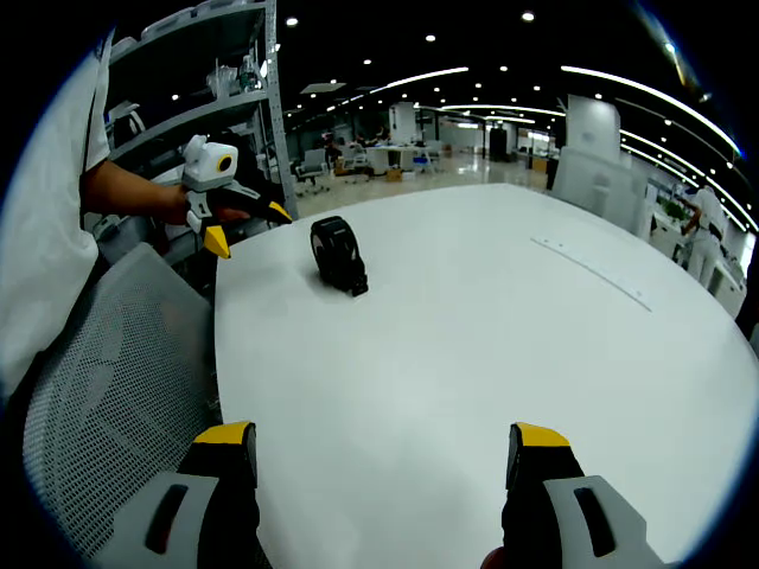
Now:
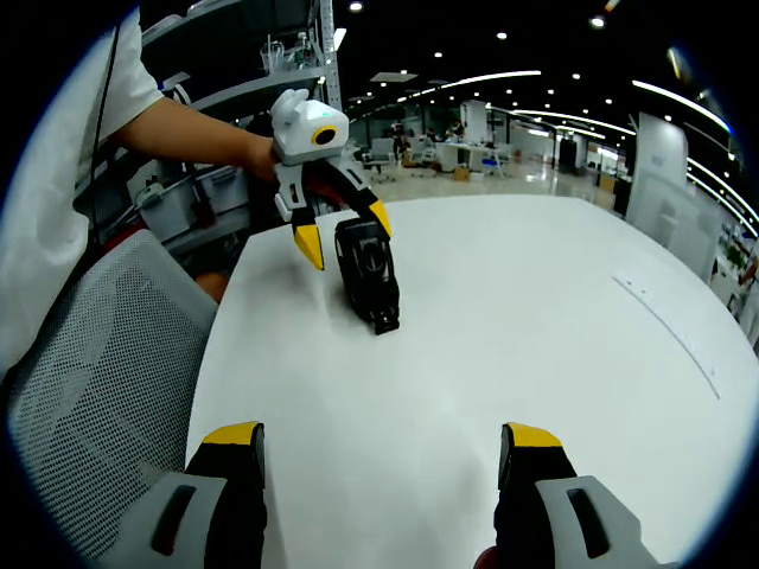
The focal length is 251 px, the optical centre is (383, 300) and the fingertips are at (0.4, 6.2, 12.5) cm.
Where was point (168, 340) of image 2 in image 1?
[176, 340]
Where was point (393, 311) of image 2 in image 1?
[362, 279]
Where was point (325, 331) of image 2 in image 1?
[306, 313]
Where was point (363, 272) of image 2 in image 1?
[339, 253]
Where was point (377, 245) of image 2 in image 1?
[347, 233]
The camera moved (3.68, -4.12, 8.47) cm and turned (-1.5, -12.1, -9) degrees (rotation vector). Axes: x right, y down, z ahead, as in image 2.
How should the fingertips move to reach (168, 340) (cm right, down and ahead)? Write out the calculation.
Same point in image 1: (176, 340)
Lens distortion: too large to triangulate
Depth ≈ 20.7 cm
Right of the camera ≈ -24.6 cm
Down from the camera ≈ 4.6 cm
Offset = (right, down, depth) - fingertips = (-24.6, 4.6, 20.7) - (0.4, 6.2, 12.5) = (-25.0, -1.6, 8.2) cm
Is that point where the fingertips would close? no
